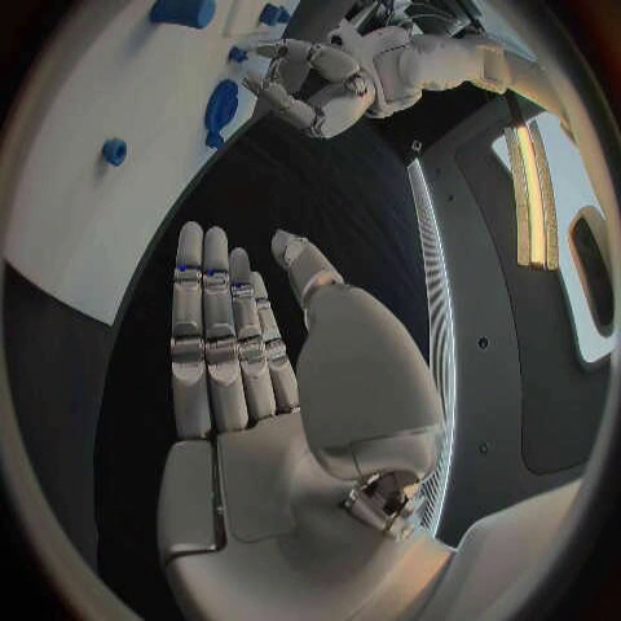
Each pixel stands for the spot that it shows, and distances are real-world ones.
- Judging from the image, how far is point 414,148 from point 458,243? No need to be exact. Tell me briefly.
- The straight-line distance between point 414,148 and point 458,243 is 1.7 m.
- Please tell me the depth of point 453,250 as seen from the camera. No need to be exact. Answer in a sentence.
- From where the picture was taken, point 453,250 is about 1.5 m away.
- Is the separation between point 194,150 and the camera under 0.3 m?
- yes
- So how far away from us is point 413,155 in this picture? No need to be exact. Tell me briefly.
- Point 413,155 lies at roughly 2.2 m from the camera.
